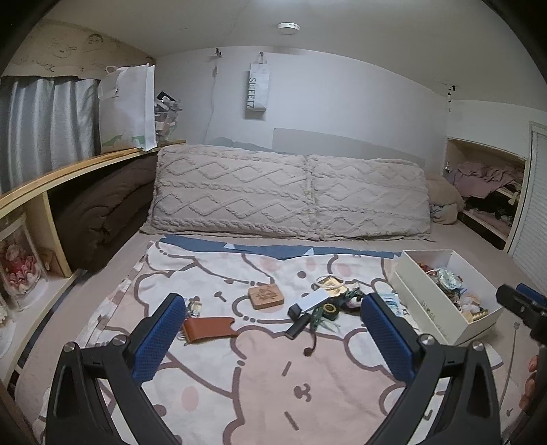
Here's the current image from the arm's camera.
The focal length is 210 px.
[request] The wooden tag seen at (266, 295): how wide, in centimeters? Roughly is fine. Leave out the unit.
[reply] 7
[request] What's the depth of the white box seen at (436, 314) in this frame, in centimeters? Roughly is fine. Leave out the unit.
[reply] 35
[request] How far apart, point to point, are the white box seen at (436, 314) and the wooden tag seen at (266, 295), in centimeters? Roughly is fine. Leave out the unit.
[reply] 41
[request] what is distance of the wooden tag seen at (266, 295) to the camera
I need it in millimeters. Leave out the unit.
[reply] 484
